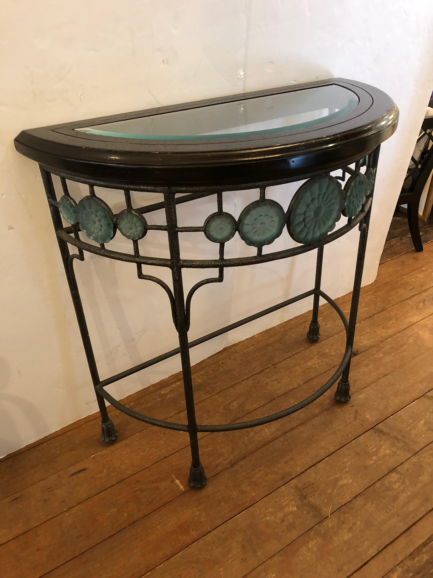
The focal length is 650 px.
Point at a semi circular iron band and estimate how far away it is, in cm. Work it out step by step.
Position in the image: (216, 262)
Edge pixels: (62, 239), (364, 215)
Span in the image = √((364 - 62)² + (239 - 215)²) = 303 px
Actual span ≈ 66.8 cm
Depth = focal length · actual span / span in the image = 650 · 66.8 / 303 = 143.3 cm
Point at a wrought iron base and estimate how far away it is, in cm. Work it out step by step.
Position in the image: (177, 297)
Edge pixels: (71, 292), (362, 258)
Span in the image = √((362 - 71)² + (292 - 258)²) = 293 px
Actual span ≈ 68.5 cm
Depth = focal length · actual span / span in the image = 650 · 68.5 / 293 = 152.0 cm
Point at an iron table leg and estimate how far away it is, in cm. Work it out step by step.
Position in the image: (182, 343)
Edge pixels: (168, 191), (198, 486)
Span in the image = √((198 - 168)² + (486 - 191)²) = 297 px
Actual span ≈ 70.8 cm
Depth = focal length · actual span / span in the image = 650 · 70.8 / 297 = 154.9 cm
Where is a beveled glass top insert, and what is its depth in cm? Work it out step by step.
Position in the image: (239, 117)
Edge pixels: (79, 130), (357, 100)
Span in the image = √((357 - 79)² + (130 - 100)²) = 280 px
Actual span ≈ 66.6 cm
Depth = focal length · actual span / span in the image = 650 · 66.6 / 280 = 154.6 cm
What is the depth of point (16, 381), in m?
1.856
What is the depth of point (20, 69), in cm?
150.1
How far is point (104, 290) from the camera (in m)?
1.901
